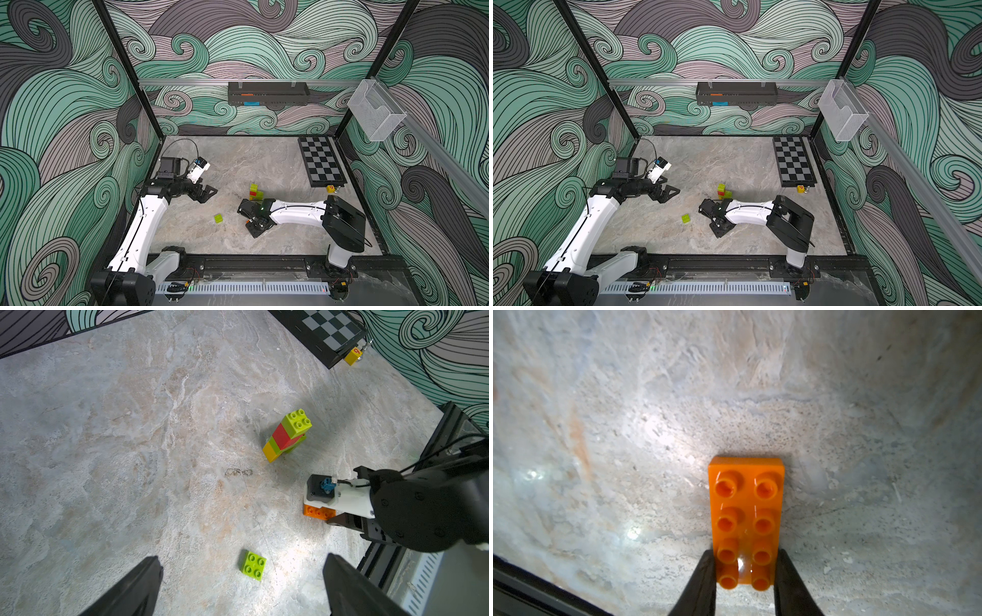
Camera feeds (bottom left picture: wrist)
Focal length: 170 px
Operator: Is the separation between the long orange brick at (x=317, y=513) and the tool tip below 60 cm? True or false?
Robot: true
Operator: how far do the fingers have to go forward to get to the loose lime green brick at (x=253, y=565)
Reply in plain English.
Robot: About 11.9 cm, forward only.
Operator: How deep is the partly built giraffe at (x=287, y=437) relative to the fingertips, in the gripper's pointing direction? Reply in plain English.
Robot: That'd be 20.6 cm.
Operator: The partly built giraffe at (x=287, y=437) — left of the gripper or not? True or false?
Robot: false
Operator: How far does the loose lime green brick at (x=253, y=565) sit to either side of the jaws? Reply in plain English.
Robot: That's 2.1 cm right.
